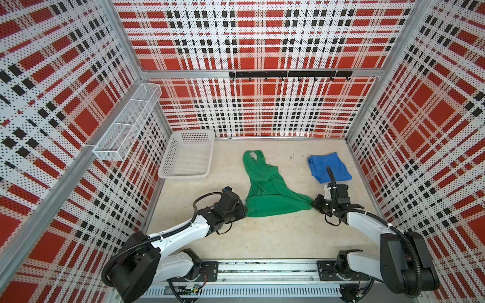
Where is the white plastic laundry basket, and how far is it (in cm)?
(188, 154), 115.2 cm
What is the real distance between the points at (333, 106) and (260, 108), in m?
0.432
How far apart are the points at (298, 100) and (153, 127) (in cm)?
85.0
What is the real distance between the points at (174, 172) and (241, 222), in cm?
48.5
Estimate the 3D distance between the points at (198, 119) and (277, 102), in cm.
50.2
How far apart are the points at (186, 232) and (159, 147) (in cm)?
76.2
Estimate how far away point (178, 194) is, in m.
0.982
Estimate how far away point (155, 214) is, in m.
0.915
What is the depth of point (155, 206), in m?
0.945
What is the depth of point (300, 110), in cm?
113.6
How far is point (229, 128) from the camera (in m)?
1.243
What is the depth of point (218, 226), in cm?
63.0
